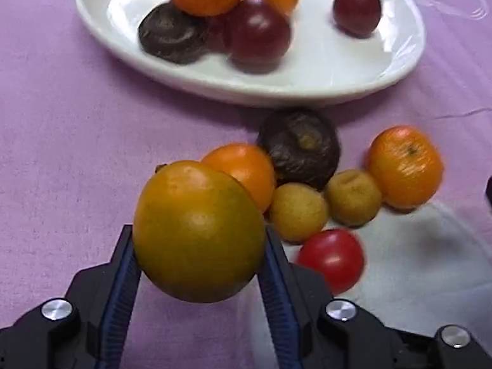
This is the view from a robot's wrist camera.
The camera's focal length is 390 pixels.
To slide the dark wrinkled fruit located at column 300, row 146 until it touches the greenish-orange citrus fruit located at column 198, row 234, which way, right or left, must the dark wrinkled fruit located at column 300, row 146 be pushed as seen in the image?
left

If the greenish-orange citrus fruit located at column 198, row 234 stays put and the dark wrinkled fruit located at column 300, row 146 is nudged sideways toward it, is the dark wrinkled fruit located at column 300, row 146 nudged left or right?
left

